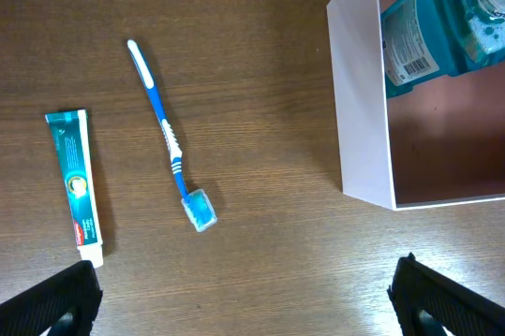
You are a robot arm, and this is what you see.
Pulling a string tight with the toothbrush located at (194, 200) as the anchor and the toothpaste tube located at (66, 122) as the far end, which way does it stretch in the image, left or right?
Left.
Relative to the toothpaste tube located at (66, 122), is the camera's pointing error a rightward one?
Yes.
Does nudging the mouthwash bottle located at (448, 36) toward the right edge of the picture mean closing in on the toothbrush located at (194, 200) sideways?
No.
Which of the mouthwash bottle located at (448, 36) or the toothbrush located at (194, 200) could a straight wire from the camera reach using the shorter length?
The mouthwash bottle.
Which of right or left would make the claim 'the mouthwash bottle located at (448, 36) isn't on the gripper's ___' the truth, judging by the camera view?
Left.
